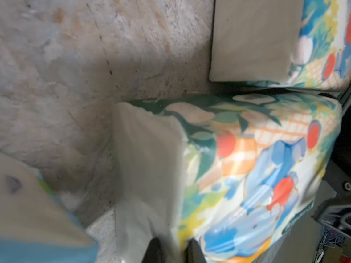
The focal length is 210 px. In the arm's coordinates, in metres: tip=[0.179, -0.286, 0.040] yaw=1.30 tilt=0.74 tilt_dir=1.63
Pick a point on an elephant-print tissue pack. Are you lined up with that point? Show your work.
Elephant-print tissue pack: at (247, 170)
Where the gripper would land if it went straight down: (131, 209)
Offset right in the image ~ 0.027 m
Offset up in the image ~ 0.033 m
Image right, in the arm's axes = (cos(yaw), sin(yaw)) = (cos(1.30), sin(1.30)) = (0.267, 0.964)
Image up, in the arm's axes = (-sin(yaw), cos(yaw)) = (-0.964, 0.267)
Move = offset right * image right + offset up * image up = 0.027 * (0.267, 0.964) + 0.033 * (-0.964, 0.267) = (-0.025, 0.035) m
Goal = tip + move = (0.179, -0.286) + (-0.025, 0.035) = (0.154, -0.251) m
Length of the move = sqrt((-0.025)**2 + 0.035**2) = 0.043 m
Lined up (within 0.02 m)? 0.043 >= 0.02, so no
